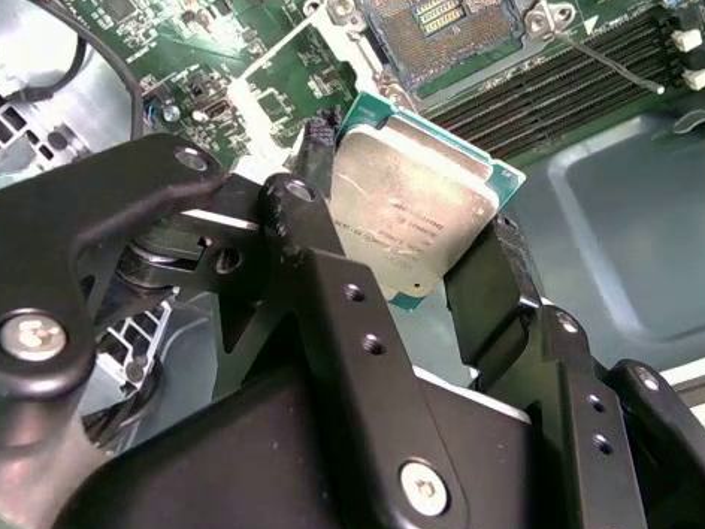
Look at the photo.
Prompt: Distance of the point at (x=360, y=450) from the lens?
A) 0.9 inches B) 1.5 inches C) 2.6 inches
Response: C

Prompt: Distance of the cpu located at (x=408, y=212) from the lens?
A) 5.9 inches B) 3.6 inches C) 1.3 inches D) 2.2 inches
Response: A

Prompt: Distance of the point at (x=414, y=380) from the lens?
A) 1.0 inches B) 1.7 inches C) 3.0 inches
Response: C

